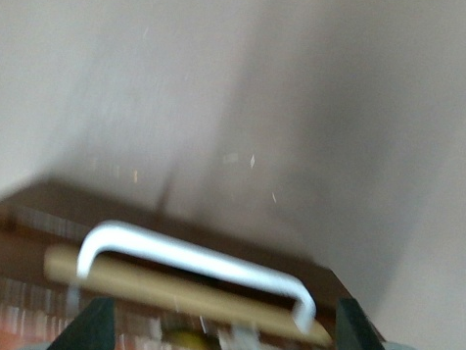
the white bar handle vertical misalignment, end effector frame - Up: 0.9 cm
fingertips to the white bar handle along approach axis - 8.2 cm
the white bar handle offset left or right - Left: 7.8 cm
